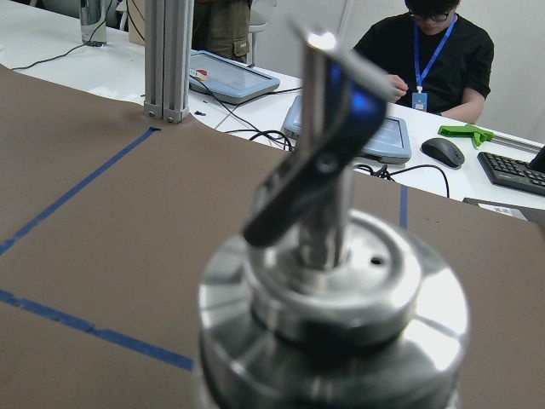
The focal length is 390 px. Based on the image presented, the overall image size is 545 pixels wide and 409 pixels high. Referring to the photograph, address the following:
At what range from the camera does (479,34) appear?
1.558 m

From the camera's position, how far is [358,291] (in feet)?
0.455

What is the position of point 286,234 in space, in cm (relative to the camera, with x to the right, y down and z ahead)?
(0.5, 1.2, 14.9)

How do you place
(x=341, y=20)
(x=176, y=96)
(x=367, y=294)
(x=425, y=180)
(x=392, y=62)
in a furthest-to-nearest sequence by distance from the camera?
(x=341, y=20) → (x=392, y=62) → (x=425, y=180) → (x=176, y=96) → (x=367, y=294)

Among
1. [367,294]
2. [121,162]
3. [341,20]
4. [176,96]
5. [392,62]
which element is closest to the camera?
[367,294]

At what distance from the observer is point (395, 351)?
13.9cm

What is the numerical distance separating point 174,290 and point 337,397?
27.5 cm

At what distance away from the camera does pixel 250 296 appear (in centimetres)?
15.1

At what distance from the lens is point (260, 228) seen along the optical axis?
14.0 centimetres

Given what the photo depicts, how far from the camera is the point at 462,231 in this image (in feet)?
1.812

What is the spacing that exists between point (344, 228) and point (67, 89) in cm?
69.0

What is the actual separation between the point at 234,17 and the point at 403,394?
1.623 meters

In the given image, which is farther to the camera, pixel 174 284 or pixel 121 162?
pixel 121 162

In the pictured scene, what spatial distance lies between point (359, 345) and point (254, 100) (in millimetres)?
974

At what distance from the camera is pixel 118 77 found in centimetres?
102.4

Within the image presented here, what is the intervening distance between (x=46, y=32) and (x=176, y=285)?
1179 millimetres

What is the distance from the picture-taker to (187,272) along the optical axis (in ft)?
1.316

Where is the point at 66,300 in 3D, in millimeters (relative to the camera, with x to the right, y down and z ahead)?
(-183, 86, 349)

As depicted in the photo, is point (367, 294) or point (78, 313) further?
point (78, 313)

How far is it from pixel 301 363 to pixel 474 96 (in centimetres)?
167.8

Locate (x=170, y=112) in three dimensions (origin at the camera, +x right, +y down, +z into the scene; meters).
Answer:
(-0.164, -0.146, 0.629)

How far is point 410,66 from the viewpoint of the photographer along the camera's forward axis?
62.84 inches

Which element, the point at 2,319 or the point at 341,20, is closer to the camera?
the point at 2,319
